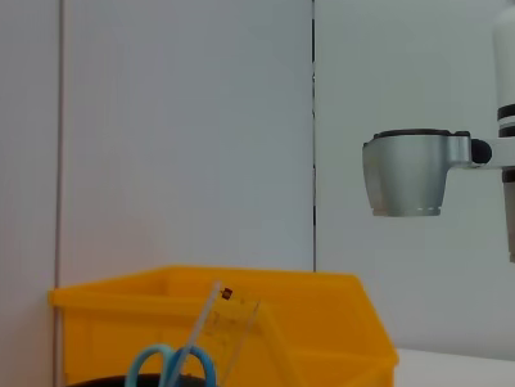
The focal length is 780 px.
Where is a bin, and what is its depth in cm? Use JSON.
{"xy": [306, 338], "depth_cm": 62.3}
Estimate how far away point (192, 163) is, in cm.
72.8
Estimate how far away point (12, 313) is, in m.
0.54
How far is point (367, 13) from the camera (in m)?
0.92
